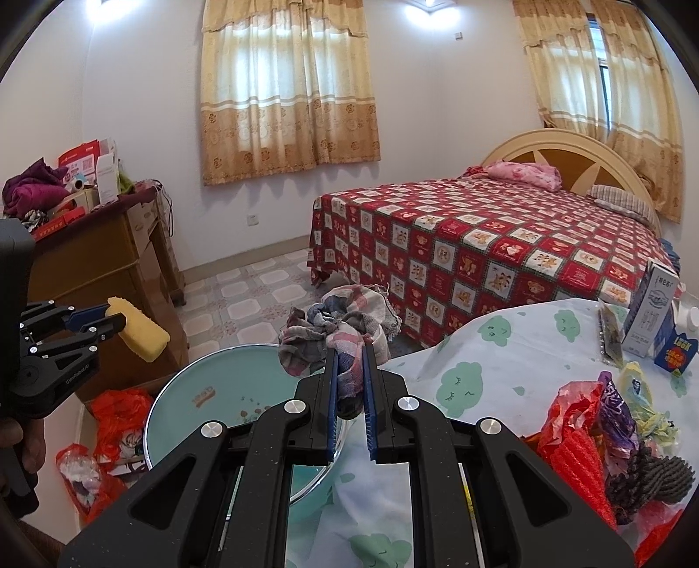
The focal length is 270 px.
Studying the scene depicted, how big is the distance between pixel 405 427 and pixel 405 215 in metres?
0.845

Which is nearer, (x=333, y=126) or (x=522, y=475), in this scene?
(x=522, y=475)

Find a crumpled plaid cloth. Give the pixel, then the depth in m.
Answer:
[341,323], 0.139 m

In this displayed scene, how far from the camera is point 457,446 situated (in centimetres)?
6.2

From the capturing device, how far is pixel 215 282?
1.870m

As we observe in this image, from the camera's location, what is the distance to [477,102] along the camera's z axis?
2064 millimetres

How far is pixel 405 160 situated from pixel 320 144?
39.48 inches

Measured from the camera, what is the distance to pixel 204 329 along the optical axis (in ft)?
4.441

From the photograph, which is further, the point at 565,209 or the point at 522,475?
the point at 565,209

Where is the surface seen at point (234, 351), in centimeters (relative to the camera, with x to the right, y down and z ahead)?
(-13.9, 8.1, 31.3)

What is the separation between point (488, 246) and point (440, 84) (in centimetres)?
287.0

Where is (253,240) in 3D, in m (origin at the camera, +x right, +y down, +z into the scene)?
(-0.743, -0.370, 2.075)

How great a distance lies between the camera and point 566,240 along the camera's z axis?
0.541m

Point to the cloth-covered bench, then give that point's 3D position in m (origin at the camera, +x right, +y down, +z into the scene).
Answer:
(503, 363), at (0.166, 0.081, 0.242)

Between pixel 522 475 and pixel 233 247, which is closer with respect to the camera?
pixel 522 475

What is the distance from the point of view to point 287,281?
178.4 cm

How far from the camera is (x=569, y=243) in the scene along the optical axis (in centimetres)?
52.2

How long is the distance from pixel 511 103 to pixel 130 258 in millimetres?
3028

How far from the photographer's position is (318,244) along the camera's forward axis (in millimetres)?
1443
